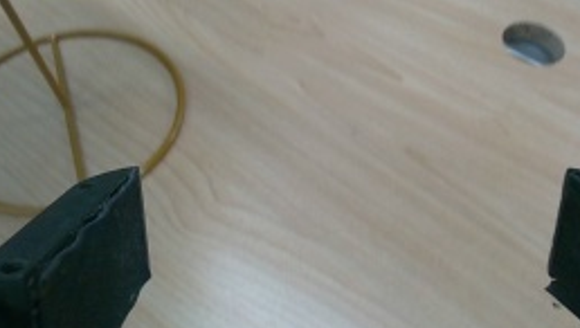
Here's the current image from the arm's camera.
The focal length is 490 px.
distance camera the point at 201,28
About 0.383 meters from the camera.
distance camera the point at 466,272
About 0.276 meters from the camera.
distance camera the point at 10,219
About 0.290 meters from the camera.
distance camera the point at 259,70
About 0.359 meters from the camera.
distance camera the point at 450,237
About 0.288 meters from the camera.
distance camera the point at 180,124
About 0.328 meters from the camera.
